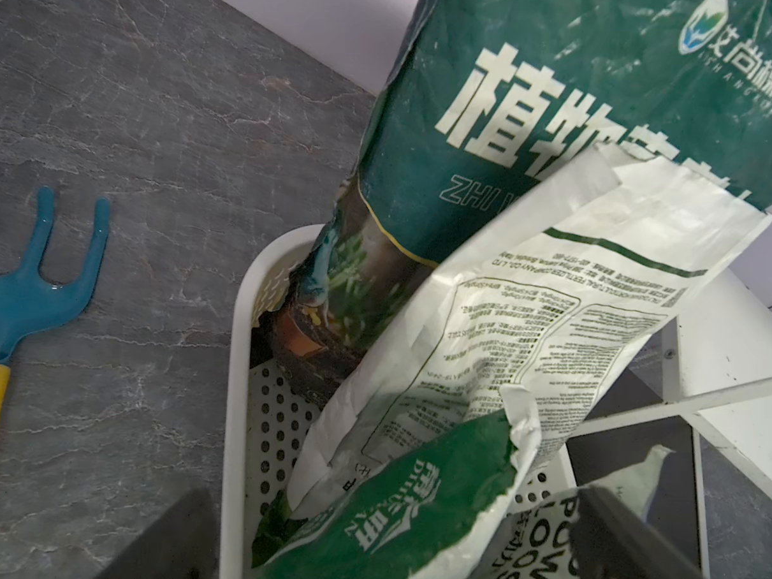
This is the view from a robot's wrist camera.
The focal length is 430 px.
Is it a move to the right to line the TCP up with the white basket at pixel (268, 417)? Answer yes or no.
No
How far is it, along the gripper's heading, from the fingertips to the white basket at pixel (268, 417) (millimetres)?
Approx. 166 millimeters
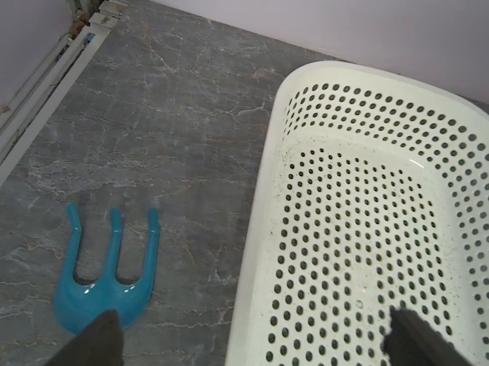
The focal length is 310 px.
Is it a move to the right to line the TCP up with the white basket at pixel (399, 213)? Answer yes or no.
Yes
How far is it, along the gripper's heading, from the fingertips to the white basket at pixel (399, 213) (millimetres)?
Approx. 205 millimeters
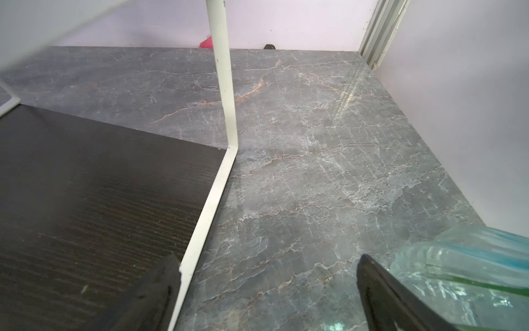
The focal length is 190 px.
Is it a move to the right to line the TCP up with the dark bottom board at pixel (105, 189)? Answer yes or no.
No
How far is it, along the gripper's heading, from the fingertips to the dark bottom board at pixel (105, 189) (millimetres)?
Approx. 88 millimeters
